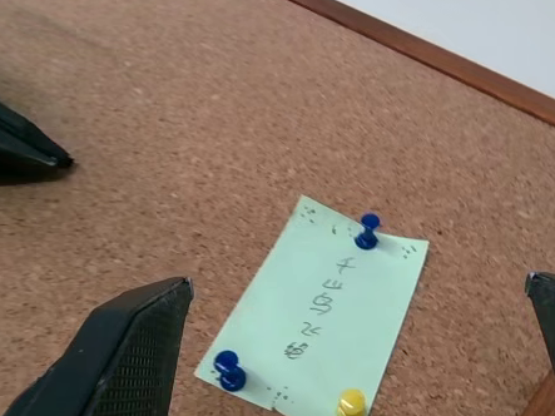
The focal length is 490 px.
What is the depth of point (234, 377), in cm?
14.2
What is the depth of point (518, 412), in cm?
14.2
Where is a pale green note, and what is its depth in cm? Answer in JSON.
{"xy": [317, 321], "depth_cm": 15.7}
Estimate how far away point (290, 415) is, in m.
0.137
